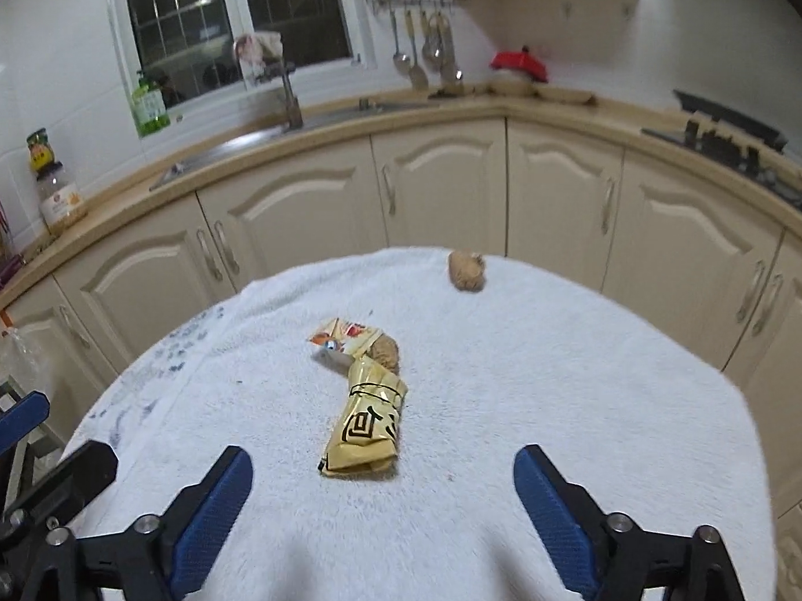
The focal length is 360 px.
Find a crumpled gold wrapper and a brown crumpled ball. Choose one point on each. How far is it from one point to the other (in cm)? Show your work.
Crumpled gold wrapper: at (366, 427), depth: about 19.4 cm
Brown crumpled ball: at (466, 271), depth: about 29.0 cm
Difference across the image: about 13.5 cm
Depth difference = 29.0 - 19.4 = 9.6 cm
Total distance = sqrt(difference across the image^2 + depth difference^2) = sqrt(13.5^2 + 9.6^2) = 16.6 cm
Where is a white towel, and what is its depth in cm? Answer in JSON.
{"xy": [446, 577], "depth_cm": 14.2}
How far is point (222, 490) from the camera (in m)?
0.086
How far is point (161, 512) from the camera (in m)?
0.184
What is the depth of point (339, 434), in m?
0.195
